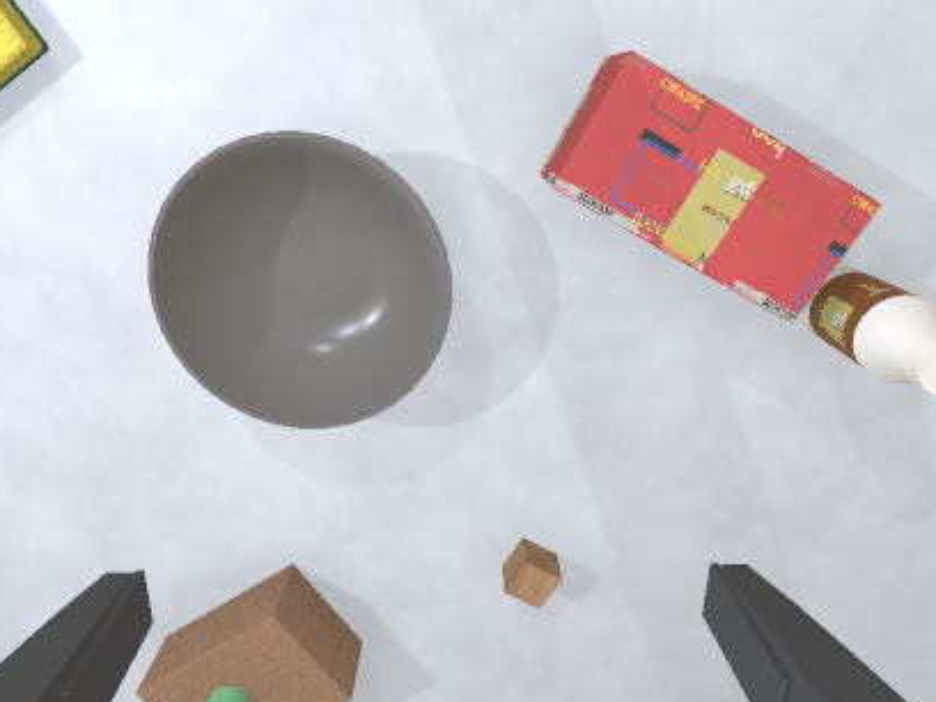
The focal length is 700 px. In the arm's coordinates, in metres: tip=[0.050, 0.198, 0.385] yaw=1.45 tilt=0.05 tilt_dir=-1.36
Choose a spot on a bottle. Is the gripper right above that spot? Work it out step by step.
Bottle: at (891, 333)
Where the gripper would land: (455, 220)
Gap right in the picture ≈ 0.222 m
Gap up in the picture ≈ -0.041 m
Picture right, in the arm's axes = (cos(yaw), sin(yaw)) = (cos(1.45), sin(1.45)) = (0.121, 0.993)
Picture up, in the arm's axes = (-sin(yaw), cos(yaw)) = (-0.993, 0.121)
Move = gap right × picture right + gap up × picture up = 0.222 × (0.121, 0.993) + (-0.041) × (-0.993, 0.121) = (0.068, 0.215) m
Goal = tip + move = (0.050, 0.198) + (0.068, 0.215) = (0.118, 0.413) m
Distance to move = √(0.068² + 0.215²) = 0.225 m
Lined up (within 0.02 m)? 0.225 ≥ 0.02, so no
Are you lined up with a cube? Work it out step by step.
Cube: at (531, 574)
Where the gripper would land: (455, 220)
Gap right in the picture ≈ 0.054 m
Gap up in the picture ≈ -0.237 m
Picture right, in the arm's axes = (cos(yaw), sin(yaw)) = (cos(1.45), sin(1.45)) = (0.121, 0.993)
Picture up, in the arm's axes = (-sin(yaw), cos(yaw)) = (-0.993, 0.121)
Move = gap right × picture right + gap up × picture up = 0.054 × (0.121, 0.993) + (-0.237) × (-0.993, 0.121) = (0.242, 0.025) m
Goal = tip + move = (0.050, 0.198) + (0.242, 0.025) = (0.292, 0.223) m
Distance to move = √(0.242² + 0.025²) = 0.243 m
Lined up (within 0.02 m)? 0.243 ≥ 0.02, so no
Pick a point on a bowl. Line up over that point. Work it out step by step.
Bowl: at (299, 281)
Where the gripper would land: (455, 220)
Gap right in the picture ≈ -0.098 m
Gap up in the picture ≈ -0.038 m
Picture right, in the arm's axes = (cos(yaw), sin(yaw)) = (cos(1.45), sin(1.45)) = (0.121, 0.993)
Picture up, in the arm's axes = (-sin(yaw), cos(yaw)) = (-0.993, 0.121)
Move = gap right × picture right + gap up × picture up = -0.098 × (0.121, 0.993) + (-0.038) × (-0.993, 0.121) = (0.026, -0.102) m
Goal = tip + move = (0.050, 0.198) + (0.026, -0.102) = (0.076, 0.096) m
Distance to move = √(0.026² + (-0.102)²) = 0.105 m
Already lined up (within 0.02 m)? 0.105 ≥ 0.02, so no
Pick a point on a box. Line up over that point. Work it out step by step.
Box: at (705, 184)
Where the gripper would land: (455, 220)
Gap right in the picture ≈ 0.124 m
Gap up in the picture ≈ 0.030 m
Picture right, in the arm's axes = (cos(yaw), sin(yaw)) = (cos(1.45), sin(1.45)) = (0.121, 0.993)
Picture up, in the arm's axes = (-sin(yaw), cos(yaw)) = (-0.993, 0.121)
Move = gap right × picture right + gap up × picture up = 0.124 × (0.121, 0.993) + 0.030 × (-0.993, 0.121) = (-0.015, 0.127) m
Goal = tip + move = (0.050, 0.198) + (-0.015, 0.127) = (0.035, 0.325) m
Distance to move = √((-0.015)² + 0.127²) = 0.128 m
Already lined up (within 0.02 m)? 0.128 ≥ 0.02, so no
